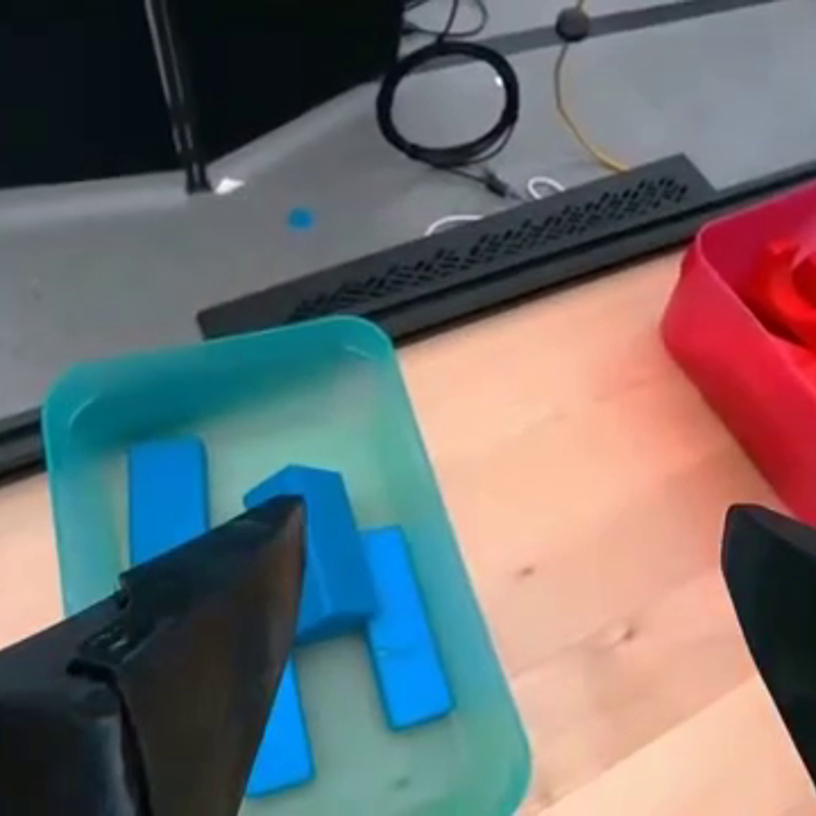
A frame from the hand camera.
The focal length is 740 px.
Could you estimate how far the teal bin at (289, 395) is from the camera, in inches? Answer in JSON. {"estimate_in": 12.7}
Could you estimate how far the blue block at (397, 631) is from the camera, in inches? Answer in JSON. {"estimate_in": 11.1}
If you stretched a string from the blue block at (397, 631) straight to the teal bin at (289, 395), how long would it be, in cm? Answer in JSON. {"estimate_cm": 11.3}
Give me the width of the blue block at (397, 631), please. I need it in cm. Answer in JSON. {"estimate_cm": 2.2}
